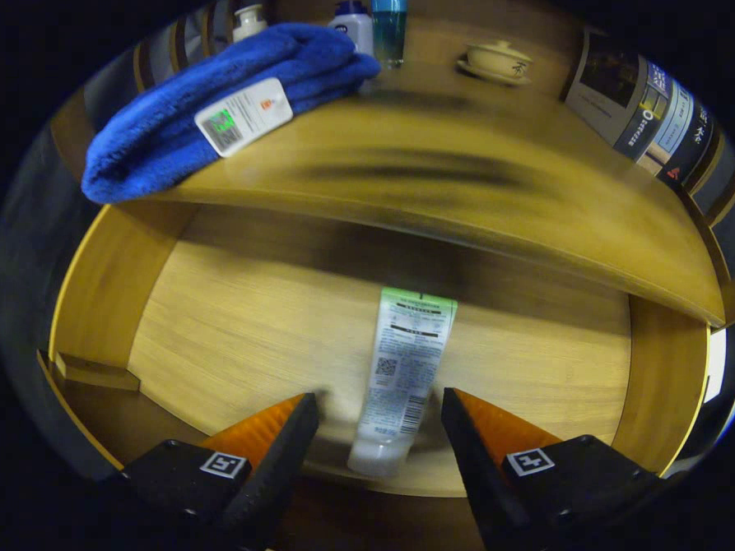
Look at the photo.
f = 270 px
Q: Report the depth value at the point at (329, 368). Report lengths in centimetres.
A: The point at (329, 368) appears at a camera distance of 18.8cm.
Q: Report the depth value at the point at (535, 206). Report lengths in centimetres.
A: The point at (535, 206) appears at a camera distance of 9.4cm.
Q: Report the depth value at the point at (333, 356). Report lengths in centimetres.
A: The point at (333, 356) appears at a camera distance of 19.2cm.
Q: Report the depth value at the point at (586, 164). Report lengths in centimetres.
A: The point at (586, 164) appears at a camera distance of 11.6cm.
Q: Report the depth value at the point at (532, 444). Report lengths in centimetres.
A: The point at (532, 444) appears at a camera distance of 6.7cm.
Q: Report the depth value at the point at (289, 101). Report lengths in centimetres.
A: The point at (289, 101) appears at a camera distance of 12.1cm.
